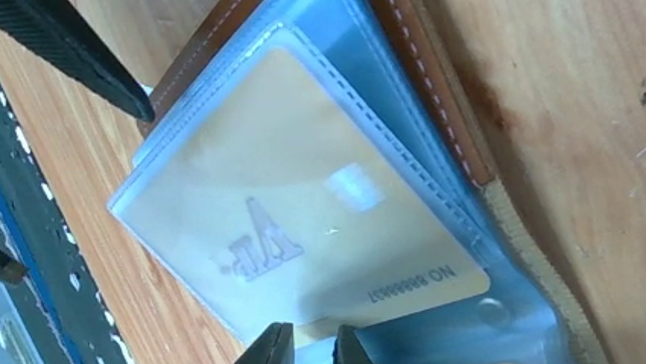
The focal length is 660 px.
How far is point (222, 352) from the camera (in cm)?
21.0
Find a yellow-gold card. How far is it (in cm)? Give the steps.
Pixel: (272, 206)
Edges: (196, 123), (380, 321)
Size in the image = √((380 - 196)² + (321 - 123)²) = 270 px
True size ≈ 5.4 cm
Distance = focal length × true size / size in the image = 660 × 5.4 / 270 = 13.2 cm
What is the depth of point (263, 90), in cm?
11.5
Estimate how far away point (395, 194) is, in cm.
11.0
